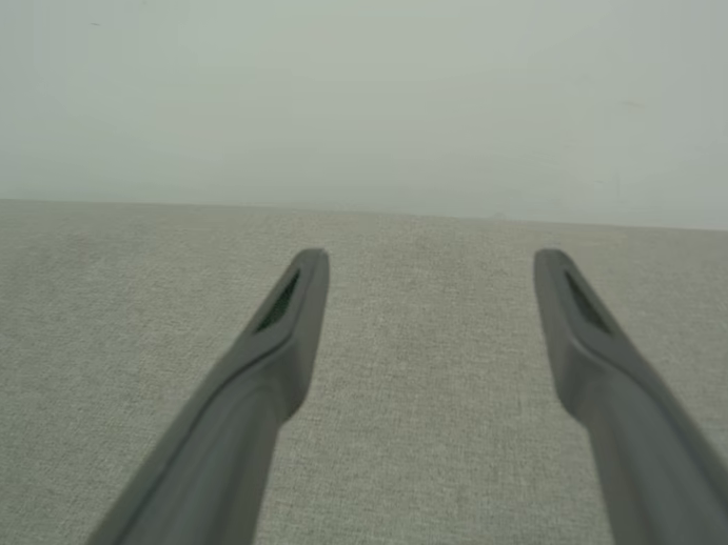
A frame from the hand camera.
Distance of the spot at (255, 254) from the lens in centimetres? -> 44.6 centimeters.
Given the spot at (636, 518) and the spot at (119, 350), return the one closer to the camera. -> The spot at (636, 518).
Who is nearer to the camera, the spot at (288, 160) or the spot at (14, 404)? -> The spot at (14, 404).
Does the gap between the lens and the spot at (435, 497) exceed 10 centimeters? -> Yes.
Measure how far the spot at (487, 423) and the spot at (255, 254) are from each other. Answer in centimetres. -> 25.0 centimeters.
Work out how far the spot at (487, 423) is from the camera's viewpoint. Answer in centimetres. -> 27.9 centimeters.
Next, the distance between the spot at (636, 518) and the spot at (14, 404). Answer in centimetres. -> 35.6 centimeters.
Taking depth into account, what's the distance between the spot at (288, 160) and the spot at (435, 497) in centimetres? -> 52.7 centimeters.
